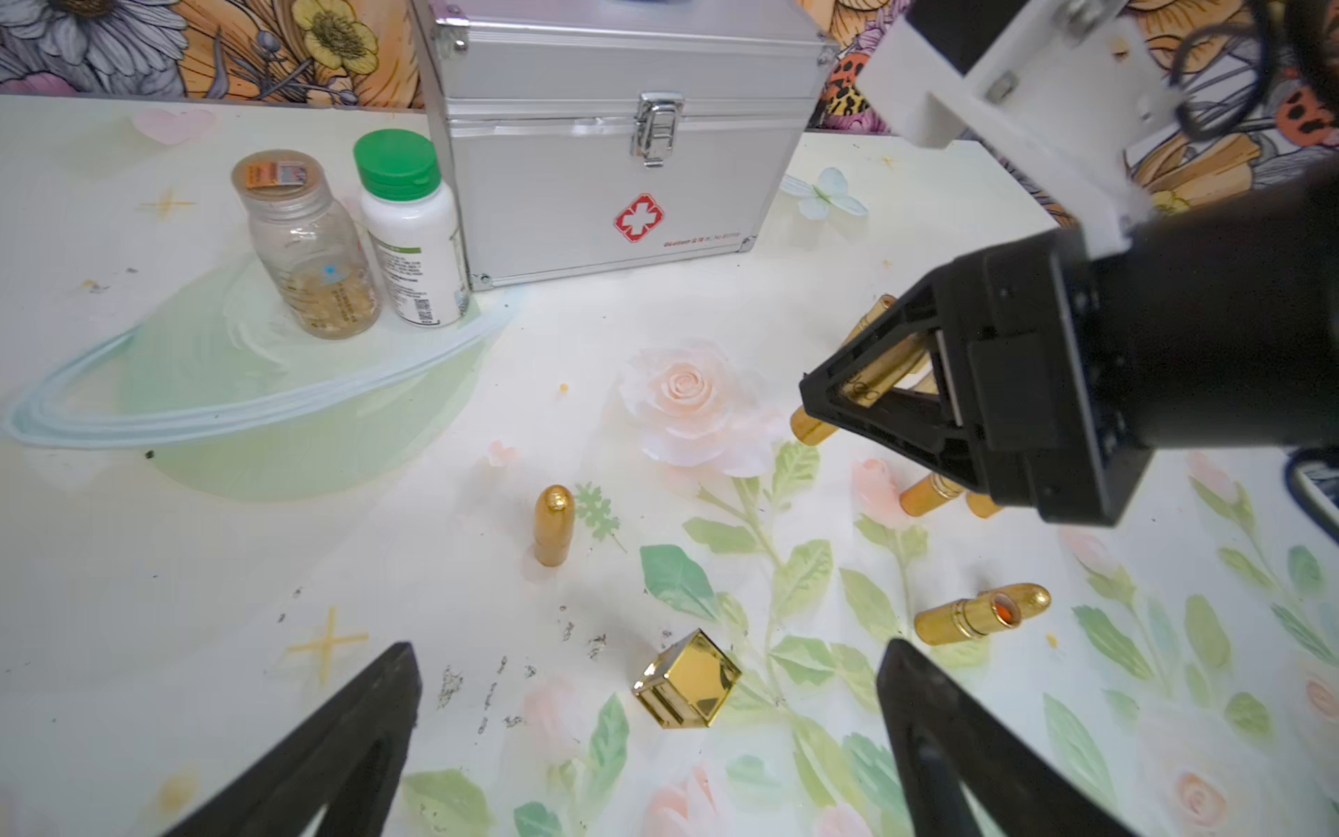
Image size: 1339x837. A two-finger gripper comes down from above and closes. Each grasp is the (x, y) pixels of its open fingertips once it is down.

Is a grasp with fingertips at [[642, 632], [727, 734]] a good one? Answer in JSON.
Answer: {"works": true}

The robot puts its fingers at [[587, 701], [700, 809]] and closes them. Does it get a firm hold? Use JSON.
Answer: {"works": false, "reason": "misses"}

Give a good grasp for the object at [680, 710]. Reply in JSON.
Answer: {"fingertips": [[645, 639], [723, 727]]}

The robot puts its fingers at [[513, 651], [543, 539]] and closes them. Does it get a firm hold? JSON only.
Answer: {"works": false, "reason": "finger_hits_object"}

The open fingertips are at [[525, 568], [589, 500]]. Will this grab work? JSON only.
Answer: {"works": true}

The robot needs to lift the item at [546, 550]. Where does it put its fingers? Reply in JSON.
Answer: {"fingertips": [[513, 528], [593, 528]]}

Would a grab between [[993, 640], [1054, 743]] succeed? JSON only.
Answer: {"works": false, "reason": "finger_hits_object"}

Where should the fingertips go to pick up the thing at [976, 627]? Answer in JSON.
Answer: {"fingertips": [[944, 583], [983, 662]]}

